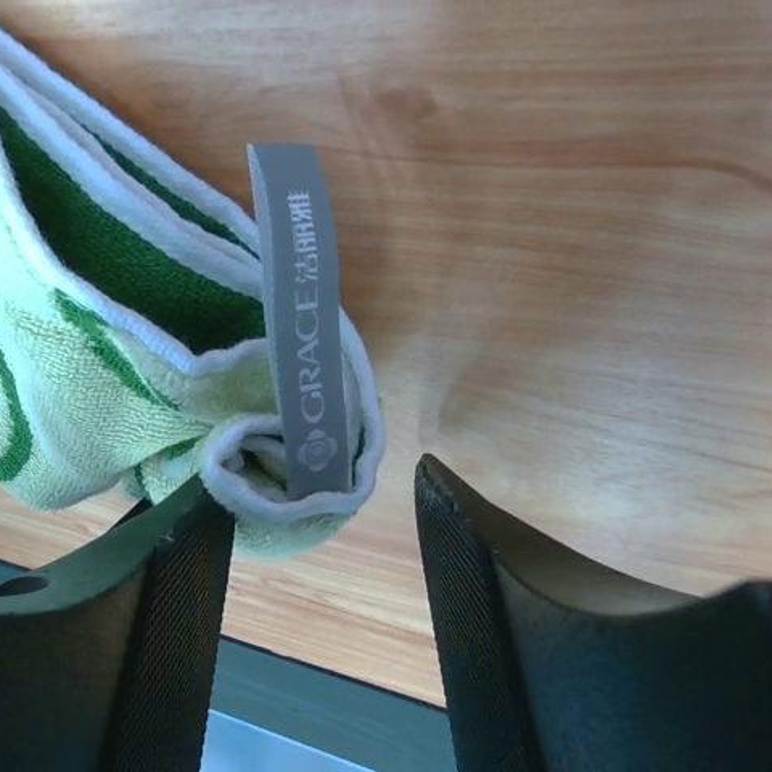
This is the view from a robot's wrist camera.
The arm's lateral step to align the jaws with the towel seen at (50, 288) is 5.0 cm to the left.
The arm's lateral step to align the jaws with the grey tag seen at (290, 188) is 0.5 cm to the left.
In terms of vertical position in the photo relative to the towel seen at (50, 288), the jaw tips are further down.
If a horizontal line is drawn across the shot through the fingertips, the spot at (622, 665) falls below it.
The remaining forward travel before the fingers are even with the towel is 0.6 cm.
